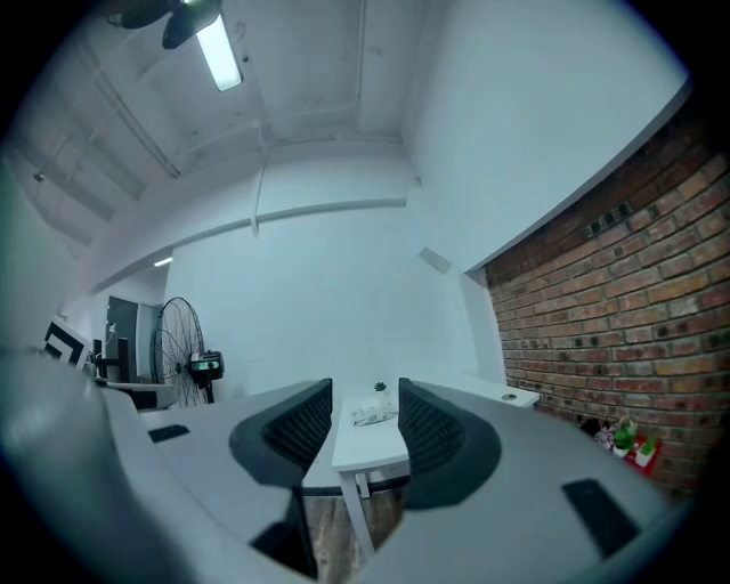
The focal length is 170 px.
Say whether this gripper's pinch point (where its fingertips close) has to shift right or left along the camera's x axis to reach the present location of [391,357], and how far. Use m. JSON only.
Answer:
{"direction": "right", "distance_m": 0.166}

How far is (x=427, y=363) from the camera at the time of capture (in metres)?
1.008

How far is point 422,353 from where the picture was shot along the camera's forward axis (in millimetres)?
1024

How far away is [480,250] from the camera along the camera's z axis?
83.8 cm

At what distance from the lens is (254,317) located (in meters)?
1.018

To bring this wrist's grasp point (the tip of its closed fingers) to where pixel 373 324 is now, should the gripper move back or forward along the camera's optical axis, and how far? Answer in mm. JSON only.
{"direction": "forward", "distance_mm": 950}

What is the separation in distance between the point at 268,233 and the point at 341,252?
1.979ft

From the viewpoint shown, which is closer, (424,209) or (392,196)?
(424,209)

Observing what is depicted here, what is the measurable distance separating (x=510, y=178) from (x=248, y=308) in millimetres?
1627

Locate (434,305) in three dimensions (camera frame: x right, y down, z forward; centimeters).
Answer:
(45.8, 6.9, 111.0)

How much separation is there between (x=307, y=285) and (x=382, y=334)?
22.68 inches

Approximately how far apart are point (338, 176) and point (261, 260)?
924 millimetres

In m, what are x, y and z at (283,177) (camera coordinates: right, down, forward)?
(-0.717, -1.027, 1.256)

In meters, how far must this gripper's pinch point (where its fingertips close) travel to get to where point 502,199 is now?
0.967

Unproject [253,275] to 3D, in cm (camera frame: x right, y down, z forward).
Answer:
(-78.7, -13.6, 109.0)

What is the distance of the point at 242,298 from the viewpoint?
104.4 cm

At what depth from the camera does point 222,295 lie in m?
1.038

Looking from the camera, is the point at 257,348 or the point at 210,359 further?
the point at 257,348

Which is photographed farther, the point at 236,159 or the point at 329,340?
the point at 236,159

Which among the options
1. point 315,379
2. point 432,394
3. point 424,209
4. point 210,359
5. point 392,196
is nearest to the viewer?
point 432,394

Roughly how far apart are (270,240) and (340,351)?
0.951m

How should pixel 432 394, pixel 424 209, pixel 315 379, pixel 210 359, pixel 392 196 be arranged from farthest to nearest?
pixel 392 196 → pixel 424 209 → pixel 315 379 → pixel 210 359 → pixel 432 394

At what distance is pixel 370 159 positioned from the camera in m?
1.352

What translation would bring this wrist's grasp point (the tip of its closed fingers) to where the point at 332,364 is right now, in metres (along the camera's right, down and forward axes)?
(-0.190, 0.363, 0.873)

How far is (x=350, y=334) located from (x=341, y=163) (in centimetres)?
144.8

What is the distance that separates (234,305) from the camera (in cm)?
102.8

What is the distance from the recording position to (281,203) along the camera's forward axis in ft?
3.880
